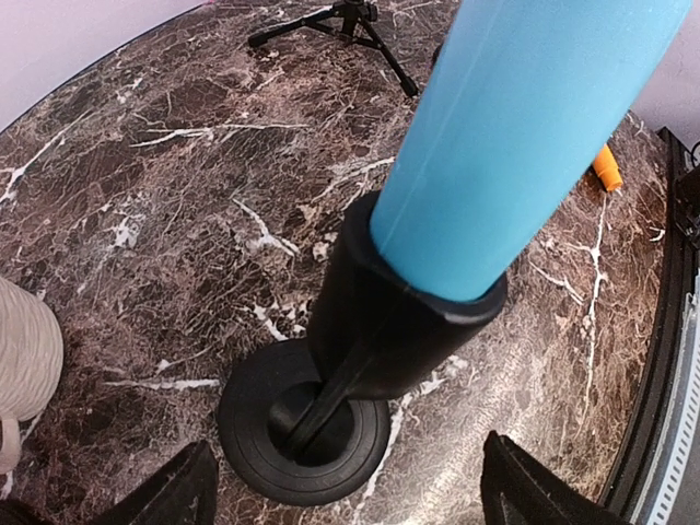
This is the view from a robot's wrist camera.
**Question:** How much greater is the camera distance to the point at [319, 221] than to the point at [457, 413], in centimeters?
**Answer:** Approximately 4.8 cm

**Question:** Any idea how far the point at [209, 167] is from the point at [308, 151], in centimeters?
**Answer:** Approximately 9.0 cm

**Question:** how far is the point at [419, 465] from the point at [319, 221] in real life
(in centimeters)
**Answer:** Approximately 19.9 cm

